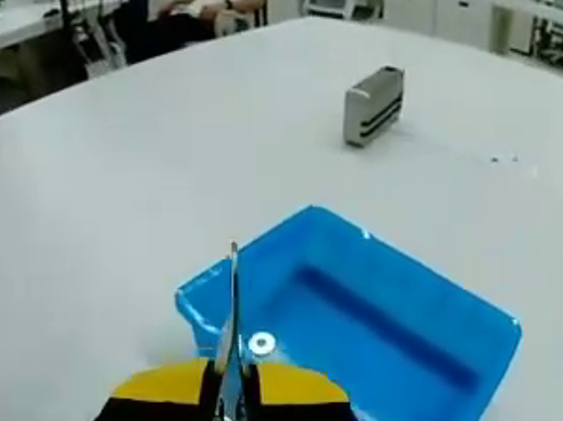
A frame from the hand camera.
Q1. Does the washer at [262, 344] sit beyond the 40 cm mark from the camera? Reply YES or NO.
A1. NO

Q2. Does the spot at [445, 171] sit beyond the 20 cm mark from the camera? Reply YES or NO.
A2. YES

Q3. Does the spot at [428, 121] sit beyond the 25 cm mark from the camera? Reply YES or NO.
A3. YES

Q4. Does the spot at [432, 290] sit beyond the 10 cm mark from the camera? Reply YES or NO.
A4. YES

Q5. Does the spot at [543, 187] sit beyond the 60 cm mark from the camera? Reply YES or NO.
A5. NO

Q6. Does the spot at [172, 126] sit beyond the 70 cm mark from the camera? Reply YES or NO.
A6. NO

